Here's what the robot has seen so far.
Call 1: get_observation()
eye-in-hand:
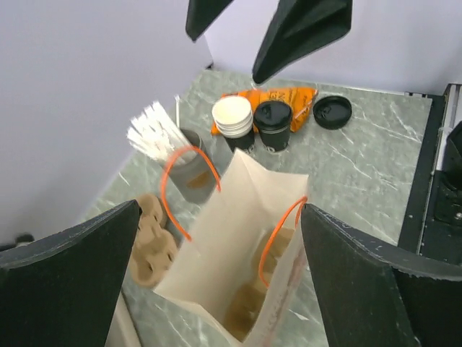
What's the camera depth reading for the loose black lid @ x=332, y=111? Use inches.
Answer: 28.2 inches.
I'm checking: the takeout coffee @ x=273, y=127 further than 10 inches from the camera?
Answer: Yes.
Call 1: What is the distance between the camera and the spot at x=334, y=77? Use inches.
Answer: 32.7 inches.
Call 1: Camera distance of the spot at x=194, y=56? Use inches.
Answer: 37.0 inches.
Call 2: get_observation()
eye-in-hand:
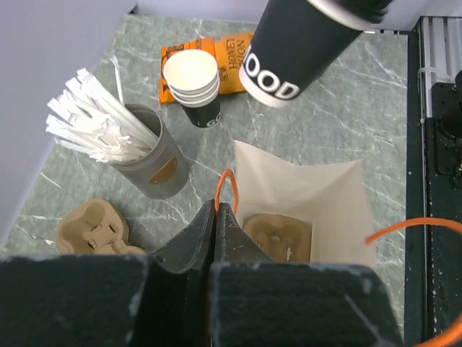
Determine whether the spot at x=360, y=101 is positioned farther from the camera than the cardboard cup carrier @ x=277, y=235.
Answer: Yes.
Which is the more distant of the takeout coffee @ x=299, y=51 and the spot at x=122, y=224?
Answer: The spot at x=122, y=224.
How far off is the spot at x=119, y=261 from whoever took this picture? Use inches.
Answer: 1.3 inches.
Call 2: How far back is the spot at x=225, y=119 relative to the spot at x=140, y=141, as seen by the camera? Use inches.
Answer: 7.0 inches.
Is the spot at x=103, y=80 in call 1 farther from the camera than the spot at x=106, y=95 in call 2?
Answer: Yes.
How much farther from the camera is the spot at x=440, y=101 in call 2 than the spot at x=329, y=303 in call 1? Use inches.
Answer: 17.0 inches.
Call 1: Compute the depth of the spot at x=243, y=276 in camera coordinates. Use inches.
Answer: 20.8 inches.
